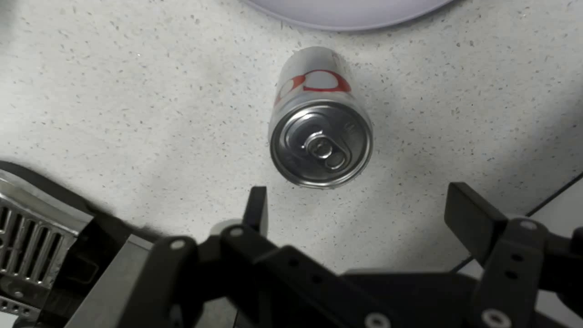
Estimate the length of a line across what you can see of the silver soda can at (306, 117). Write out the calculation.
Physical size ≈ 4.9 cm
Opposite edges: (271, 117), (368, 117)
Apparent size = 368 - 271 = 97 px
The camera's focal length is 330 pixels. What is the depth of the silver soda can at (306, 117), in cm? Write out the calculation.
Distance from the camera = focal length * physical size / apparent size = 330 * 4.9 / 97 = 16.7 cm
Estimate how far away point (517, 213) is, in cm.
33.0
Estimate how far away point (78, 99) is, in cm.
27.4
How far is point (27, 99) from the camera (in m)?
0.275
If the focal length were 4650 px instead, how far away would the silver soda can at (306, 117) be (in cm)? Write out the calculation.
Distance from the camera = focal length * physical size / apparent size = 4650 * 4.9 / 97 = 234.9 cm
